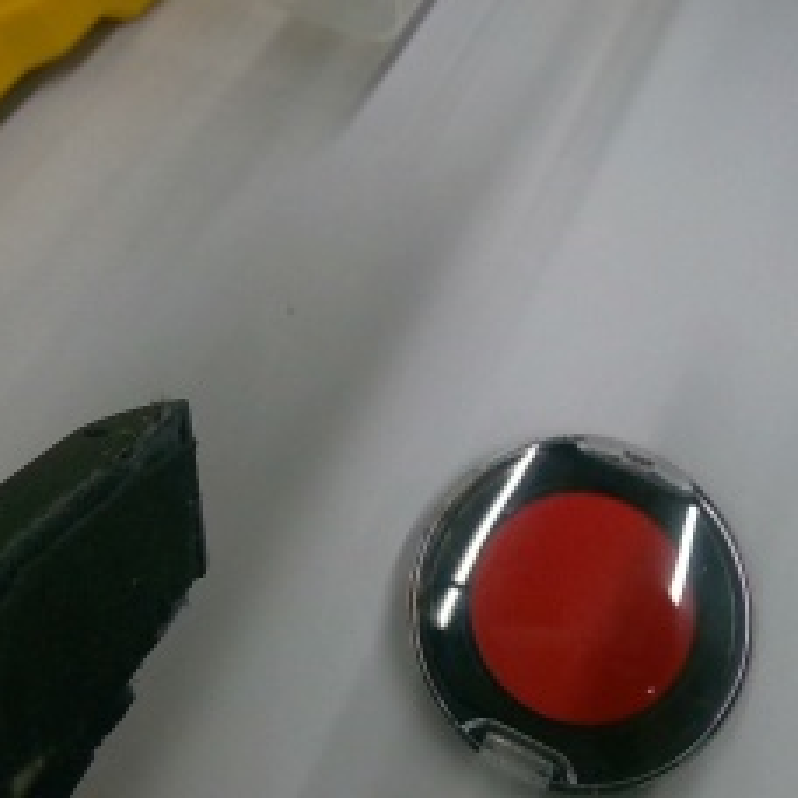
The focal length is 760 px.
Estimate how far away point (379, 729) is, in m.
0.137
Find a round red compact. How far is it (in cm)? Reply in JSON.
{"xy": [579, 579], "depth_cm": 13.9}
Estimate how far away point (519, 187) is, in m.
0.188
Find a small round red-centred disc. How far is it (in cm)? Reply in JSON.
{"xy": [582, 624], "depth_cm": 13.6}
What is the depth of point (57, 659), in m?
0.060
